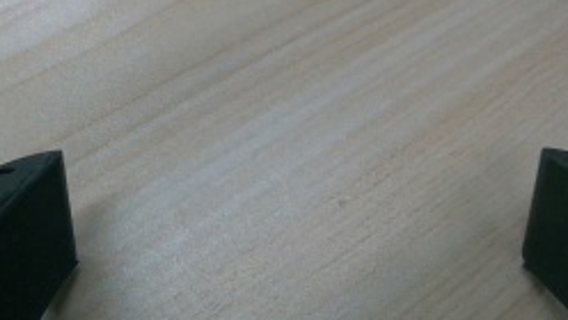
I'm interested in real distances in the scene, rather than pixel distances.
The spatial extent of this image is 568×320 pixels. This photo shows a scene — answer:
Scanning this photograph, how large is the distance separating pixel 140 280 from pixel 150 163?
0.03m

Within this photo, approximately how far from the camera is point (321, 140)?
0.11 m

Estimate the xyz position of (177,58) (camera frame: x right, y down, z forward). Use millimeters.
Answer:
(-26, -25, 121)

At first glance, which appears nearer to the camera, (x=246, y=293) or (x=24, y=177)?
(x=24, y=177)

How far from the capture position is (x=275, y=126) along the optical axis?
0.12 metres

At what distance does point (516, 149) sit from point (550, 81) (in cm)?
2.3

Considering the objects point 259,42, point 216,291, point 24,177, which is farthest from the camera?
point 259,42

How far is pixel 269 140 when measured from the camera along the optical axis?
0.371ft

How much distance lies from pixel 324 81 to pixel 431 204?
0.124 feet

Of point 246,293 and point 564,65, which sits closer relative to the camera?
point 246,293

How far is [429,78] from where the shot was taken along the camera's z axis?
4.82 inches

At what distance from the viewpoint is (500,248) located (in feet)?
0.35

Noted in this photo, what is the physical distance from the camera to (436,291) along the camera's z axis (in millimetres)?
102

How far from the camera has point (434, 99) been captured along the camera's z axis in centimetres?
12.0

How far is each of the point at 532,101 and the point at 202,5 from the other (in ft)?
0.28

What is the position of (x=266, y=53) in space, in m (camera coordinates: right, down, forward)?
(-0.004, -0.027, 0.123)

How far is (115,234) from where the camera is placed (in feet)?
0.34

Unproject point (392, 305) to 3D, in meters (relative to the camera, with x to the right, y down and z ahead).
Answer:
(0.021, 0.028, 0.100)

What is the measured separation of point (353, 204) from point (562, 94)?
2.36 inches

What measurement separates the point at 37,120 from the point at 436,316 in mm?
96

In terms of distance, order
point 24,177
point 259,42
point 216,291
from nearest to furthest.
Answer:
point 24,177 → point 216,291 → point 259,42

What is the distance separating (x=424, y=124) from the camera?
0.384 feet

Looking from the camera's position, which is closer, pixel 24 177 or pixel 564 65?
pixel 24 177
